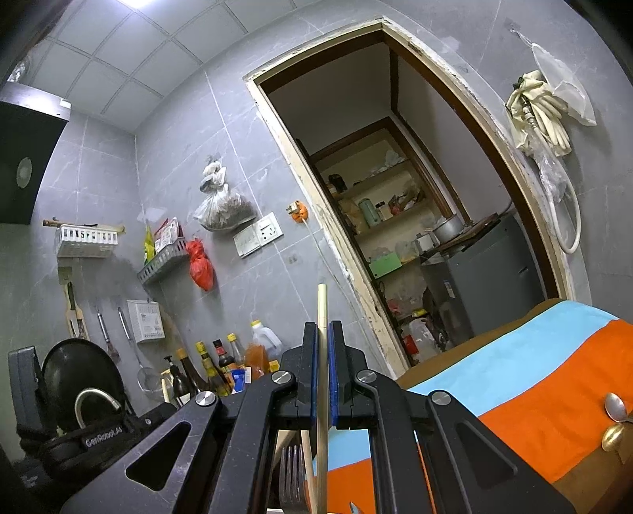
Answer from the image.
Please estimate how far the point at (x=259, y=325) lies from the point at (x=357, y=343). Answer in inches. 12.1
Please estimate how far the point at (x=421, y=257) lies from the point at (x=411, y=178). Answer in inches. 28.7
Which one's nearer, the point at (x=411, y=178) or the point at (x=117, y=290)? point at (x=117, y=290)
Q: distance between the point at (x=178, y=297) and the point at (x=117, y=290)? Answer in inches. 10.8
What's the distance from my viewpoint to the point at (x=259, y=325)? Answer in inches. 28.5
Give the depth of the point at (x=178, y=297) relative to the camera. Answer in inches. 34.9
